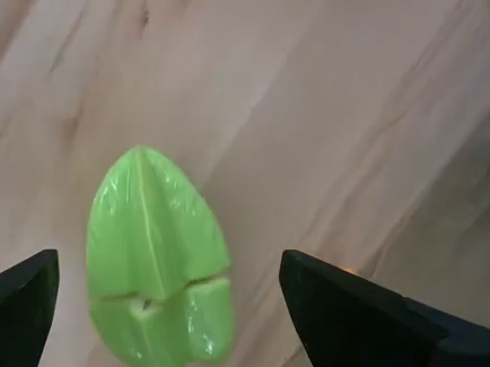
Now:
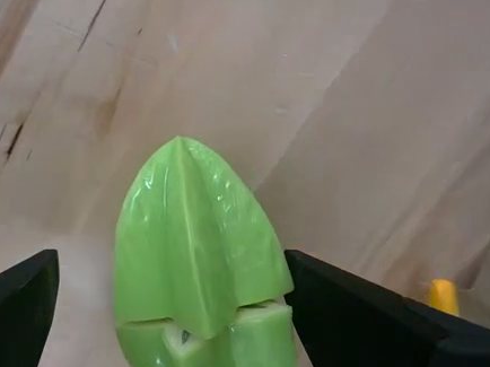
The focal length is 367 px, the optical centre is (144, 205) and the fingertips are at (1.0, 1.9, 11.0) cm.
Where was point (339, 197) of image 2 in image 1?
[267, 196]
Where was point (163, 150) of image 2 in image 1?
[125, 158]
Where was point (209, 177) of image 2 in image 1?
[162, 178]
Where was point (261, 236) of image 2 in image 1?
[204, 223]
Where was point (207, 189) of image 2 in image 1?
[161, 187]
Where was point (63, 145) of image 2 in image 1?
[34, 153]
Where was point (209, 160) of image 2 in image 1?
[162, 165]
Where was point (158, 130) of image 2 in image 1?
[116, 139]
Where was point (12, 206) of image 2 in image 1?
out of view
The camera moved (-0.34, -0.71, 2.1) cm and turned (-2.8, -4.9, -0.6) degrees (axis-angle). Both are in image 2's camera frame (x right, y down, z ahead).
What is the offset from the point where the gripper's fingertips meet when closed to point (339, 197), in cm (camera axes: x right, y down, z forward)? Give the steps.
Same point in image 1: (267, 196)
Lens distortion: small
With the camera's turn undone = (267, 196) rotated by (2.8, 4.9, 0.6) degrees = (304, 179)
Disparity in x = 304 − 339 = -35 px
Pixels from centre = 304 − 144 = 160 px
Depth = (focal length × move right − pixels from centre × move ahead) ÷ disparity = (367 × (-0.34) − 160 × 2.1) ÷ (-35) = (-124.78 − 336) ÷ (-35) = -460.78 ÷ (-35) = 13.2 cm
Right of the camera = (x − centre x) × depth ÷ focal length = (339 − 144) × 13.2 ÷ 367 = 7.0 cm
Down from the camera = (y − centre y) × depth ÷ focal length = (197 − 205) × 13.2 ÷ 367 = -0.3 cm
From the fingertips = (right, down, depth) − fingertips = (7.0, -0.3, 13.2) − (1.0, 1.9, 11.0) = (6.0, -2.2, 2.2) cm
Is that point where the fingertips would close? no
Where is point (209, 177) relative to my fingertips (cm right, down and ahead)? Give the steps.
Same point in image 1: (162, 178)
Lens distortion: small
With the camera's turn undone = (162, 178) rotated by (2.8, 4.9, 0.6) degrees = (194, 160)
Disparity in y = 160 − 177 = -17 px
Pixels from centre = 160 − 205 = -45 px
Depth = (focal length × move down − pixels from centre × move ahead) ÷ disparity = (367 × (-0.71) − (-45) × 2.1) ÷ (-17) = (-260.57 − (-94.5)) ÷ (-17) = -166.07 ÷ (-17) = 9.8 cm
Right of the camera = (x − centre x) × depth ÷ focal length = (209 − 144) × 9.8 ÷ 367 = 1.7 cm
Down from the camera = (y − centre y) × depth ÷ focal length = (177 − 205) × 9.8 ÷ 367 = -0.7 cm
From the fingertips = (right, down, depth) − fingertips = (1.7, -0.7, 9.8) − (1.0, 1.9, 11.0) = (0.7, -2.6, -1.2) cm
Is that point where the fingertips would close? no
